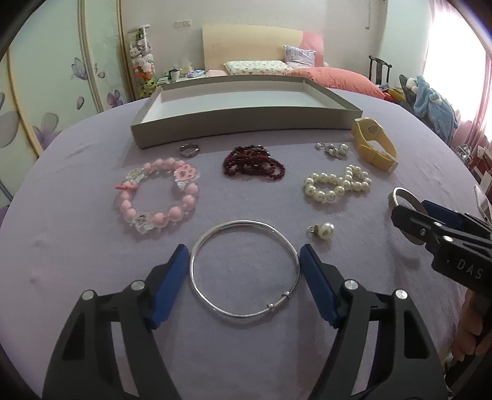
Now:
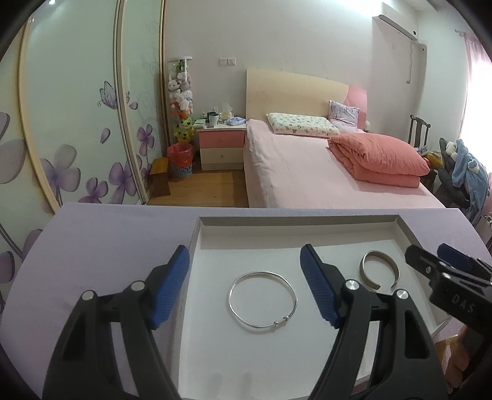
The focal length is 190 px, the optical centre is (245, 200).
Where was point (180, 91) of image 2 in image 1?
[141, 56]
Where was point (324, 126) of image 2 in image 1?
[279, 67]
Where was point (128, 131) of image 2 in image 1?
[99, 97]
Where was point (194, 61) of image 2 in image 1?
[152, 28]
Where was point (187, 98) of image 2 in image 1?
[149, 61]
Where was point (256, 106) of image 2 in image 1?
[214, 59]
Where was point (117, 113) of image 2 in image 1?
[87, 83]
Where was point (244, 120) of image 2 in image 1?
[204, 71]
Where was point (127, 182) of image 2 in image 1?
hidden
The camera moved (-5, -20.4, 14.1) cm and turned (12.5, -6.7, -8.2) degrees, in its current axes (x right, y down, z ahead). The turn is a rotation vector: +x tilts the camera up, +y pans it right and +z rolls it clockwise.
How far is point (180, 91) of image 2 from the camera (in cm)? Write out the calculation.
In image 1: (141, 56)
Lens distortion: too large to triangulate
Depth ≈ 152.7 cm
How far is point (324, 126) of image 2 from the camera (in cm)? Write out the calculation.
In image 1: (279, 67)
Lens distortion: too large to triangulate
Depth ≈ 156.0 cm
